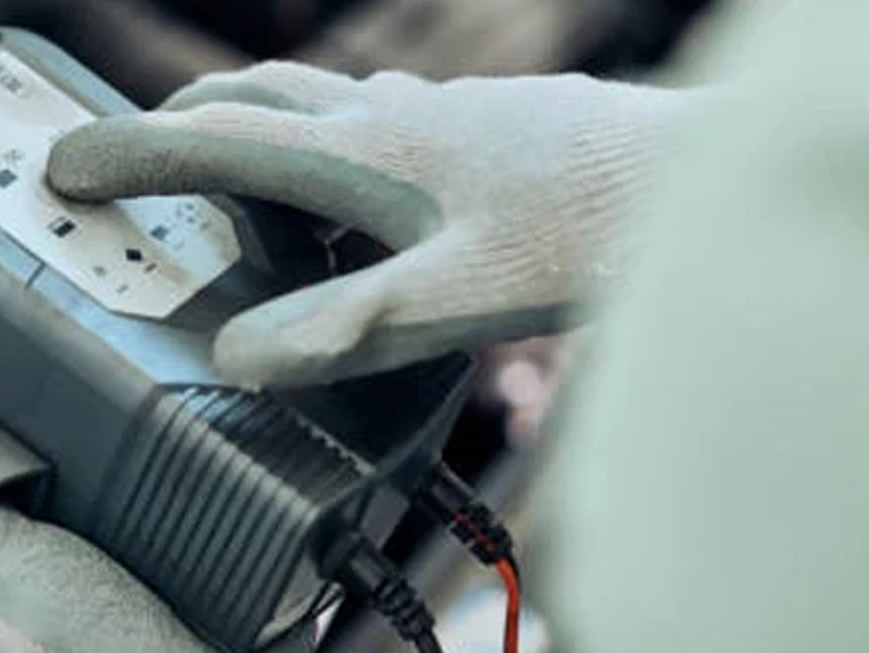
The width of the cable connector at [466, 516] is 12 millimeters.
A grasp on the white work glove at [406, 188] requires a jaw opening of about 82 millimeters.
